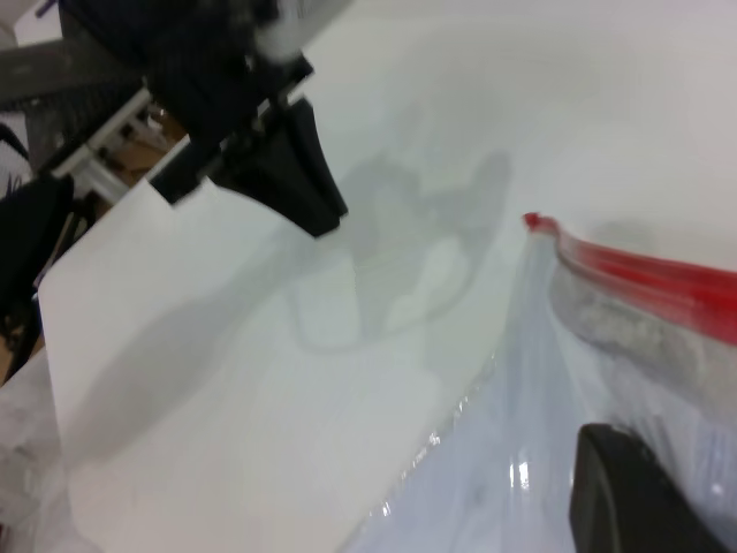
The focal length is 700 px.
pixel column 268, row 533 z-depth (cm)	41
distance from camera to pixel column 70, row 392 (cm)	63
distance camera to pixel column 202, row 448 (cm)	49
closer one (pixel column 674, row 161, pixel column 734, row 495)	pixel column 734, row 495
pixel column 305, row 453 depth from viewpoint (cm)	43
